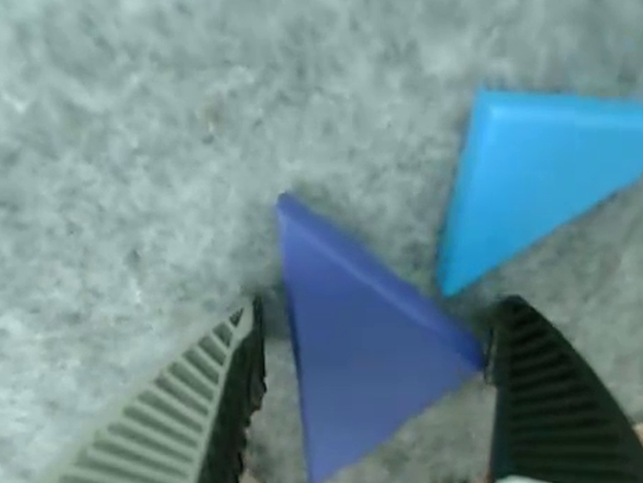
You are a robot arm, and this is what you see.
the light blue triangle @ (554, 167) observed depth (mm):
106
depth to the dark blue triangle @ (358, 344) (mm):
123
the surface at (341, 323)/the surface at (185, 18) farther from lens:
surface at (341, 323)
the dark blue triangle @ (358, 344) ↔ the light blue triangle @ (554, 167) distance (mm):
49
